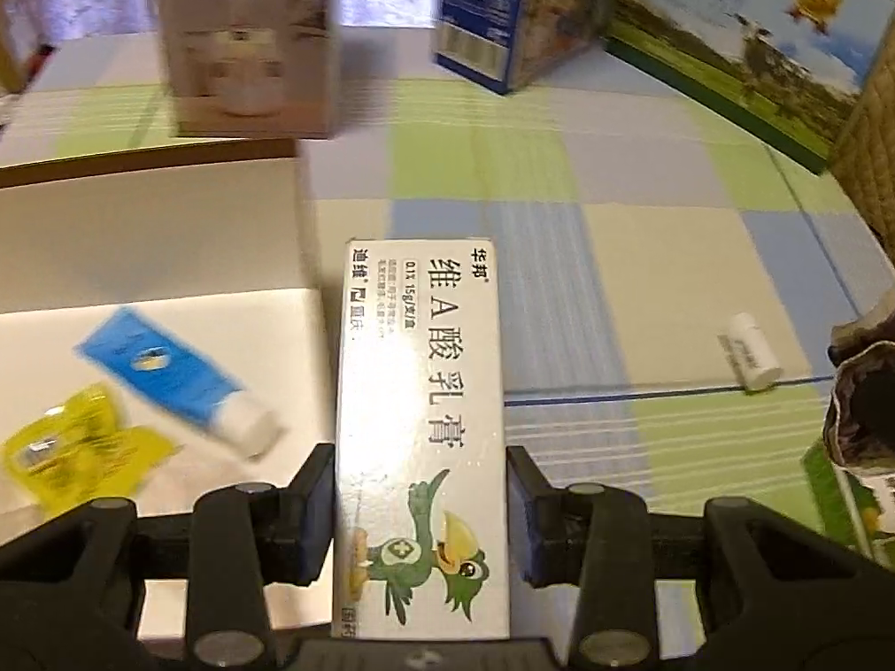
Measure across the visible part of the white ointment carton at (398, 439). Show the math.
Physical size ≈ 3.1 cm
Edges: (335, 440), (503, 438)
Size in pixels = √((503 − 335)² + (440 − 438)²) = 168 px
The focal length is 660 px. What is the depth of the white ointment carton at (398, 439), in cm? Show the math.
Depth = focal length × physical size ÷ size in pixels = 660 × 3.1 ÷ 168 = 12.2 cm
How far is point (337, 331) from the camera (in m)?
0.390
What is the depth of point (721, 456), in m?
0.351
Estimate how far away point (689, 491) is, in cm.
33.5
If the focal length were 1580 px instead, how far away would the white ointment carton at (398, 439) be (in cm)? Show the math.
Depth = focal length × physical size ÷ size in pixels = 1580 × 3.1 ÷ 168 = 29.2 cm
